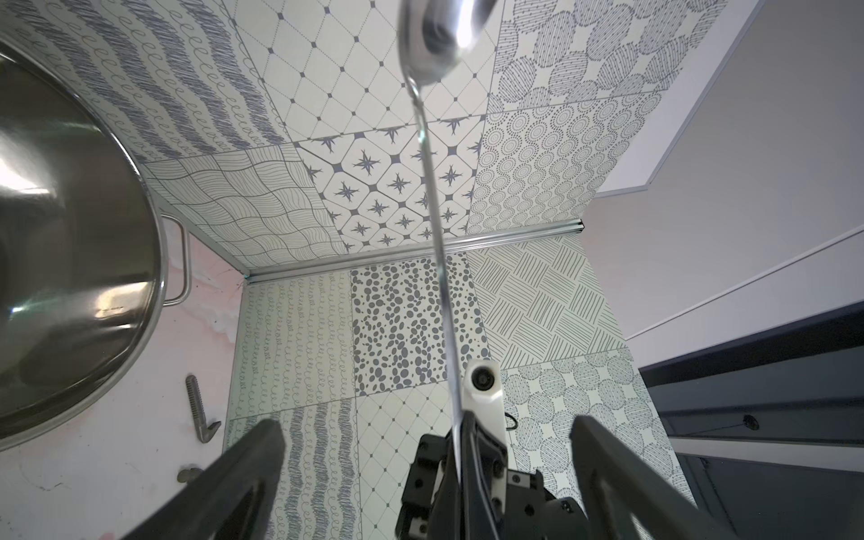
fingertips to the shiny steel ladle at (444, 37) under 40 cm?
yep
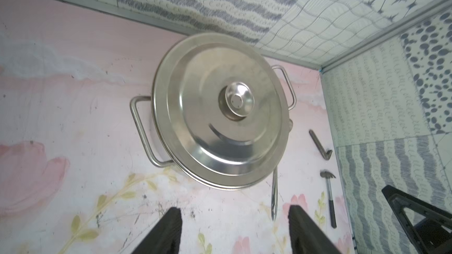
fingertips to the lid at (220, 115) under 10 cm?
nope
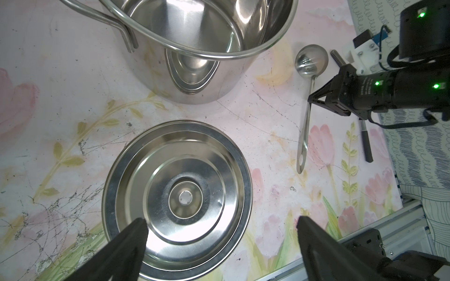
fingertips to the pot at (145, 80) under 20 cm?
nope
